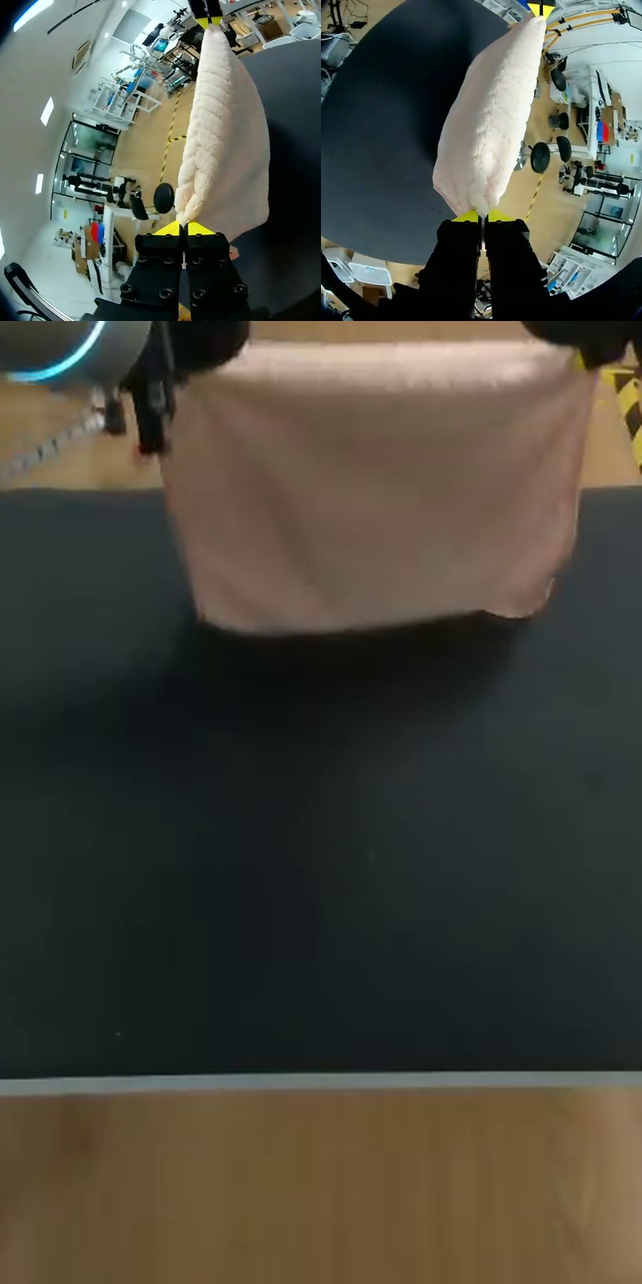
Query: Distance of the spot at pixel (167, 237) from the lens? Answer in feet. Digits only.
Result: 0.3
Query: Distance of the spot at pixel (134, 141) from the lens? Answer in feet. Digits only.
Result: 11.2
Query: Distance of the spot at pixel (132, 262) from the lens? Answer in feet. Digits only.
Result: 6.8
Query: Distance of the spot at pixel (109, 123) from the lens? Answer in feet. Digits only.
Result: 13.1
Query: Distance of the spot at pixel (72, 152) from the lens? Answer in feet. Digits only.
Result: 13.6
